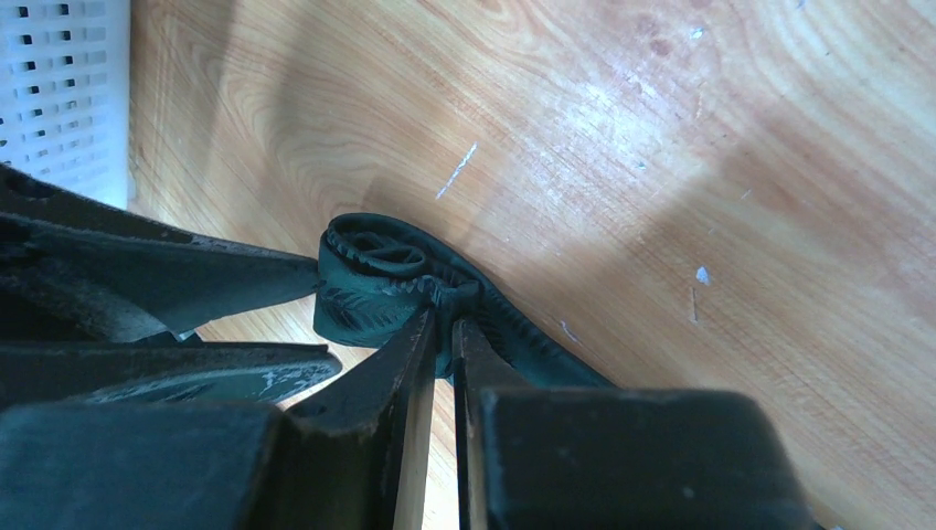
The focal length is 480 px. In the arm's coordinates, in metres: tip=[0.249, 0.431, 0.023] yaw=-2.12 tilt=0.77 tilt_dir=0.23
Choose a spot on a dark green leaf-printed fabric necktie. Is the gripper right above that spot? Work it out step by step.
Dark green leaf-printed fabric necktie: at (391, 273)
Spot straight below the gripper: (460, 309)
Error right in the image ≈ -0.011 m
Error up in the image ≈ 0.017 m
Image right, in the arm's axes = (cos(yaw), sin(yaw)) = (cos(-2.12), sin(-2.12)) = (-0.522, -0.853)
Image up, in the arm's axes = (-sin(yaw), cos(yaw)) = (0.853, -0.522)
Move = error right · image right + error up · image up = -0.011 · (-0.522, -0.853) + 0.017 · (0.853, -0.522) = (0.020, 0.001) m
Target = tip + move = (0.249, 0.431) + (0.020, 0.001) = (0.269, 0.432) m
Distance to move = √(0.020² + 0.001²) = 0.02002 m
Lined up (within 0.02 m)? 0.02002 ≥ 0.02, so no
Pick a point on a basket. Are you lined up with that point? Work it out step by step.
Basket: at (66, 38)
Spot straight below the gripper: (460, 309)
Error right in the image ≈ -0.163 m
Error up in the image ≈ 0.089 m
Image right, in the arm's axes = (cos(yaw), sin(yaw)) = (cos(-2.12), sin(-2.12)) = (-0.522, -0.853)
Image up, in the arm's axes = (-sin(yaw), cos(yaw)) = (0.853, -0.522)
Move = error right · image right + error up · image up = -0.163 · (-0.522, -0.853) + 0.089 · (0.853, -0.522) = (0.161, 0.093) m
Target = tip + move = (0.249, 0.431) + (0.161, 0.093) = (0.410, 0.524) m
Distance to move = √(0.161² + 0.093²) = 0.186 m
Lined up (within 0.02 m)? 0.186 ≥ 0.02, so no
